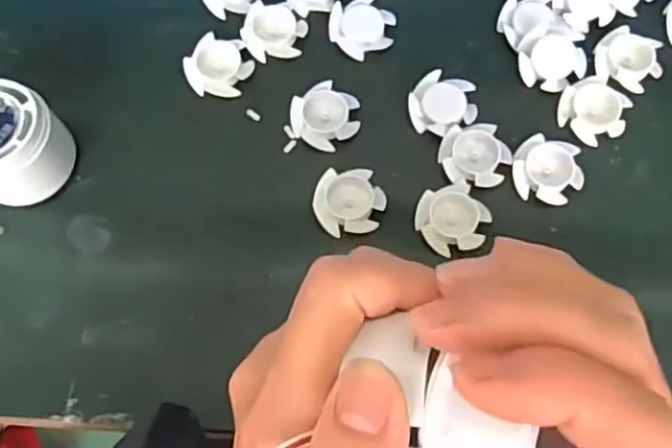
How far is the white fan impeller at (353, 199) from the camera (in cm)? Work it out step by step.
Edge pixels: (311, 203), (386, 203)
Actual size ≈ 4.3 cm
Size in the image = 386 - 311 = 75 px
Focal length ≈ 670 px
Depth = focal length · actual size / size in the image = 670 · 4.3 / 75 = 38.4 cm
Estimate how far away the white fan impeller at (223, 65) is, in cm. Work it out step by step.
Edge pixels: (182, 65), (255, 65)
Actual size ≈ 4.6 cm
Size in the image = 255 - 182 = 73 px
Depth = focal length · actual size / size in the image = 670 · 4.6 / 73 = 42.2 cm
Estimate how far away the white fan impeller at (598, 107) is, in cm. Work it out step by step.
Edge pixels: (561, 93), (623, 131)
Actual size ≈ 4.4 cm
Size in the image = √((623 - 561)² + (131 - 93)²) = 73 px
Depth = focal length · actual size / size in the image = 670 · 4.4 / 73 = 40.4 cm
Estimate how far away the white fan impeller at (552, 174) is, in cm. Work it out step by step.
Edge pixels: (542, 135), (543, 203)
Actual size ≈ 4.0 cm
Size in the image = √((543 - 542)² + (203 - 135)²) = 68 px
Depth = focal length · actual size / size in the image = 670 · 4.0 / 68 = 39.4 cm
